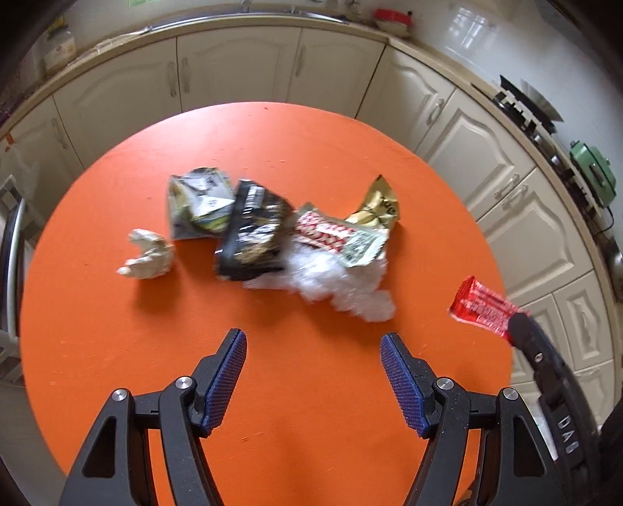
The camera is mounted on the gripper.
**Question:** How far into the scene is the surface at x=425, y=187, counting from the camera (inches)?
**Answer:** 13.1 in

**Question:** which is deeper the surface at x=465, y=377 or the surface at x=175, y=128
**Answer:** the surface at x=175, y=128

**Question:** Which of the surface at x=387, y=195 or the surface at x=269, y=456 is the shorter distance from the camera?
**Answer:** the surface at x=269, y=456

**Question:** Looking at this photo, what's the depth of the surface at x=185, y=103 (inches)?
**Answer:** 24.5 in

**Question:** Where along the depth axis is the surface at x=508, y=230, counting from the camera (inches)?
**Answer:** 27.1 in

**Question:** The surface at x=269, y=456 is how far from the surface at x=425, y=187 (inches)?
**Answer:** 15.8 in

